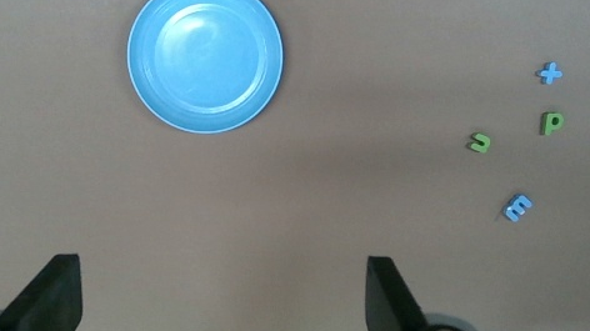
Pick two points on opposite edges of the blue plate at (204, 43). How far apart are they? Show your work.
Real size: about 19.8 cm
Edge pixels: (128, 55), (281, 55)
Size in the image = 281 - 128 = 153 px
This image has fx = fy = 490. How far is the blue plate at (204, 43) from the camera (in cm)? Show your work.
Distance from the camera = focal length * real size / size in the image = 490 * 19.8 / 153 = 63.4 cm
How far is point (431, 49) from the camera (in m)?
0.655
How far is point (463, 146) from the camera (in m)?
0.678
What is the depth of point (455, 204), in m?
0.692
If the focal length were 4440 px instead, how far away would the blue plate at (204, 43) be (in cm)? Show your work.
Distance from the camera = focal length * real size / size in the image = 4440 * 19.8 / 153 = 574.6 cm
